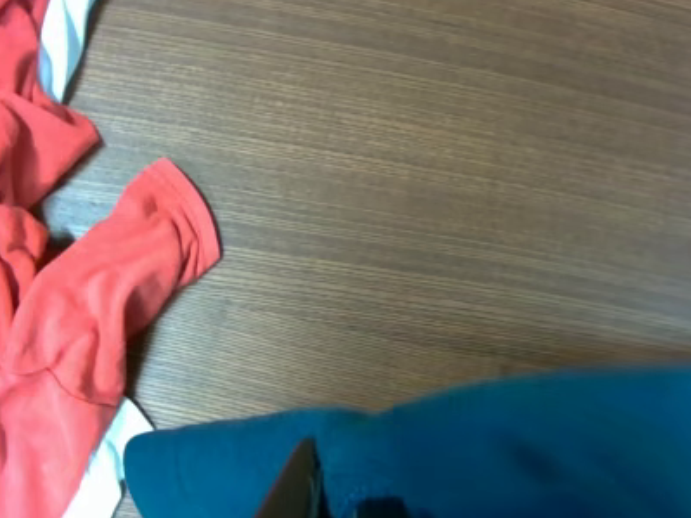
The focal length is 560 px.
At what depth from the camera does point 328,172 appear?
344 mm

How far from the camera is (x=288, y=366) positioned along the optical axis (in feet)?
1.055

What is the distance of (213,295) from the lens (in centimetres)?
32.5

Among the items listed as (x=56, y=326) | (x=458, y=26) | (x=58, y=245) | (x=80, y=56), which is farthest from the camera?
(x=458, y=26)

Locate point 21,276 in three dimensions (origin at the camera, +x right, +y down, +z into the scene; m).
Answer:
(-0.170, 0.009, 0.292)

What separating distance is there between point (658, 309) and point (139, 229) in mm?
314

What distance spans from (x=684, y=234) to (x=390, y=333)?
0.658 feet

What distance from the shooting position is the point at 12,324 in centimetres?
28.5

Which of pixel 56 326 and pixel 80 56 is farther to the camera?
pixel 80 56

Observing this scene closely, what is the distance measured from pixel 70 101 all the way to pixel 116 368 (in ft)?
0.543

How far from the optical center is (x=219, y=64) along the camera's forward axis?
35.0cm

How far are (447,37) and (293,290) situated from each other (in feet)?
0.633

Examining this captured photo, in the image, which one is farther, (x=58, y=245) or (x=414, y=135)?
(x=414, y=135)

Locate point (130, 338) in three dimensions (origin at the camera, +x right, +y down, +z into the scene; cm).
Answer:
(-12.2, 4.5, 31.6)

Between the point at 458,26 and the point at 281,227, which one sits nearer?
the point at 281,227

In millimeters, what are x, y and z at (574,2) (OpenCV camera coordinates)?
(154, -173, 380)

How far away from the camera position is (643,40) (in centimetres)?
38.0

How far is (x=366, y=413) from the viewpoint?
32.0cm

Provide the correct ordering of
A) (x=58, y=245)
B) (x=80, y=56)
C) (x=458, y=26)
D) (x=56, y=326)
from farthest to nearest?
(x=458, y=26), (x=80, y=56), (x=58, y=245), (x=56, y=326)

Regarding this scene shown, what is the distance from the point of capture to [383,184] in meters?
0.346

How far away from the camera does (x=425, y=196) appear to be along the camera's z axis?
34.7cm

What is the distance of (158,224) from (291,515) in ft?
0.889

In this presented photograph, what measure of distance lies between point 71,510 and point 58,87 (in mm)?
238
